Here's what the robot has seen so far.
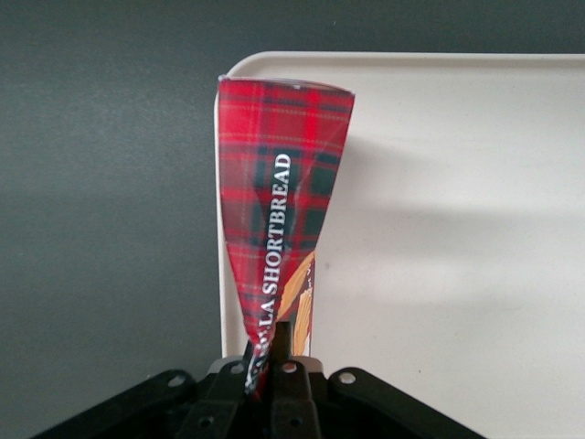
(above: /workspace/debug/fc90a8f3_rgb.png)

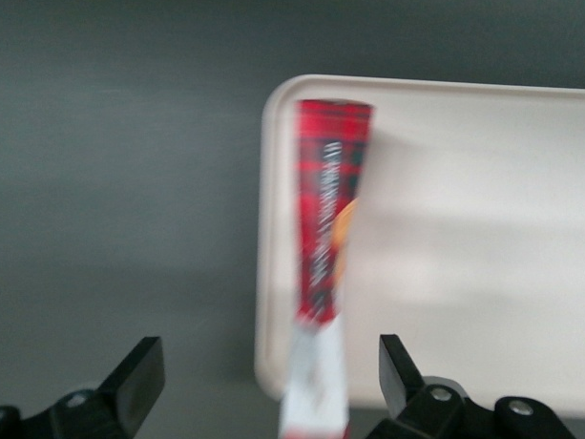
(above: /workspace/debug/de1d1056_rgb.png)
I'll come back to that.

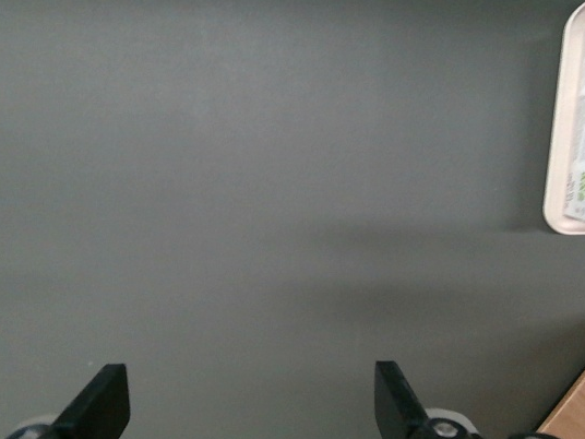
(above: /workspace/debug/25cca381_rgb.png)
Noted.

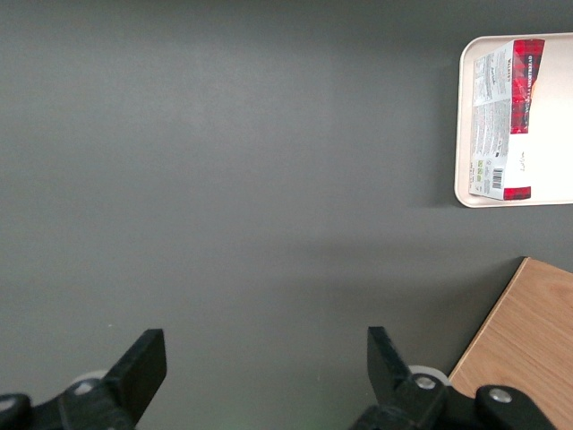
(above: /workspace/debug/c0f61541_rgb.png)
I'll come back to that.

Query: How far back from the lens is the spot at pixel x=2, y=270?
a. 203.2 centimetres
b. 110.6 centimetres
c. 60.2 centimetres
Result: c
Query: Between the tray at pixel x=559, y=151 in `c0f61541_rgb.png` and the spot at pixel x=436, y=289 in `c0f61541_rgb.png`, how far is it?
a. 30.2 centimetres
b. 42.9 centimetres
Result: a
